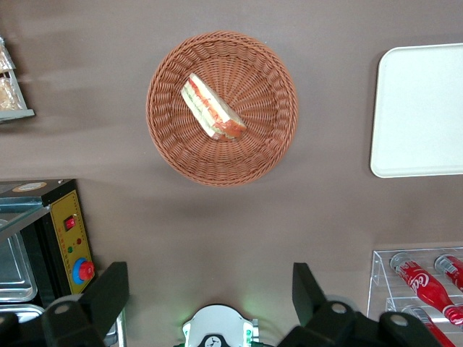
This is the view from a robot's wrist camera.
The round reddish-brown wicker basket located at x=268, y=144 is approximately 290 mm in width.
Based on the photo, the length of the sandwich located at x=212, y=109 is estimated at 144 mm.
The real-world distance between the cream tray located at x=419, y=109 and the sandwich located at x=212, y=109 is approximately 436 mm.
Of the sandwich located at x=212, y=109 and the cream tray located at x=419, y=109, the one sitting further away is the cream tray.
